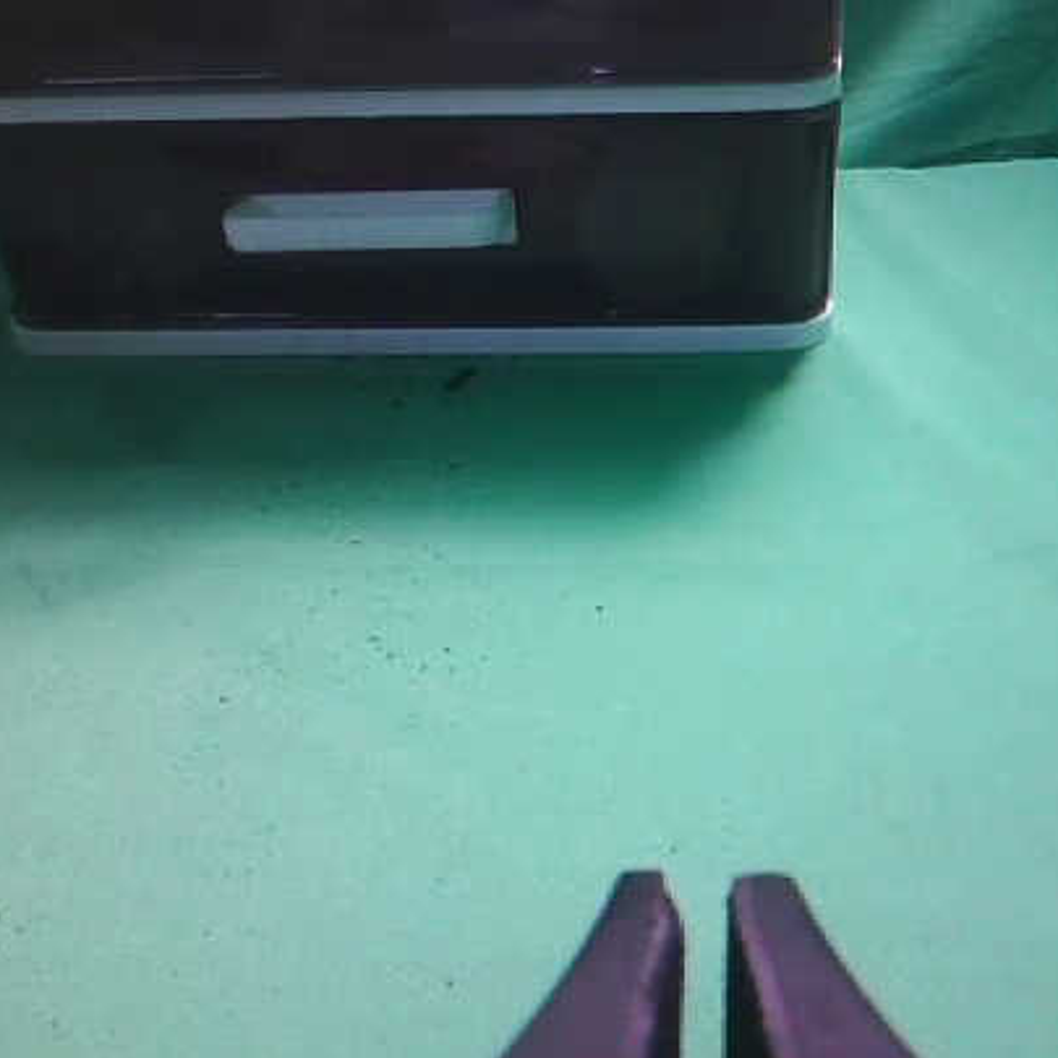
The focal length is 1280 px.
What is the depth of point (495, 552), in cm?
39.6
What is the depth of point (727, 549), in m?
0.40
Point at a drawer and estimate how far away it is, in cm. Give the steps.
Pixel: (591, 220)
Endpoints: (398, 119), (403, 325)
Size in pixels = √((403 - 398)² + (325 - 119)²) = 206 px
Real size ≈ 7.7 cm
Depth = focal length × real size / size in pixels = 1280 × 7.7 / 206 = 47.8 cm
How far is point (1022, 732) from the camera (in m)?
0.32
